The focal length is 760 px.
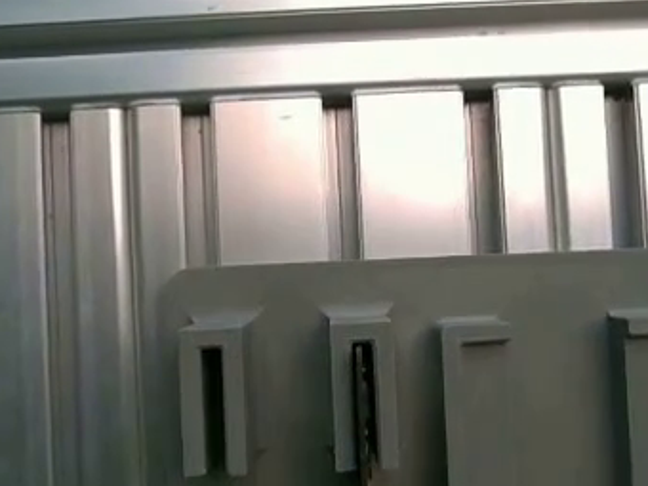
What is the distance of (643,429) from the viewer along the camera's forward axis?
0.637ft

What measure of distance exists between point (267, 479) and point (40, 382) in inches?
2.64

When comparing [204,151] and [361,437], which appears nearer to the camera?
[361,437]

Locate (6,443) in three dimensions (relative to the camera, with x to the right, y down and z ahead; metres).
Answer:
(-0.086, 0.055, 0.204)

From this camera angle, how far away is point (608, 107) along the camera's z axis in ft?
0.70

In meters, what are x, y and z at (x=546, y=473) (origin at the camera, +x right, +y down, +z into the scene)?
(0.059, 0.061, 0.201)

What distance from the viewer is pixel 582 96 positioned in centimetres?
21.0

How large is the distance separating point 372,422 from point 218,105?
9.4 centimetres

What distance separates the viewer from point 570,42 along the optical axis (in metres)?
0.21

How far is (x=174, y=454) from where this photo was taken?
0.662 ft

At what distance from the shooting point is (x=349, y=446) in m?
0.18

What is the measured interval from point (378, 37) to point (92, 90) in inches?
3.20

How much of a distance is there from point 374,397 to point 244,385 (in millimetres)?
31

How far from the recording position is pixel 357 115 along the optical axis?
209 millimetres

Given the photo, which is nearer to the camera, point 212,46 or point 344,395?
point 344,395

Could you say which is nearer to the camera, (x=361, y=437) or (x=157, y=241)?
(x=361, y=437)

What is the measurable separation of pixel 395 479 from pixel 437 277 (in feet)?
0.18

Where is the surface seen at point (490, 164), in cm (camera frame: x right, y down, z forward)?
(4.6, -2.2, 21.1)

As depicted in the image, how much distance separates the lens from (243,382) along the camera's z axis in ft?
0.59

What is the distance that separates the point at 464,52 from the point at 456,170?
33mm

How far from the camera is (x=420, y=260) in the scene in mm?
202
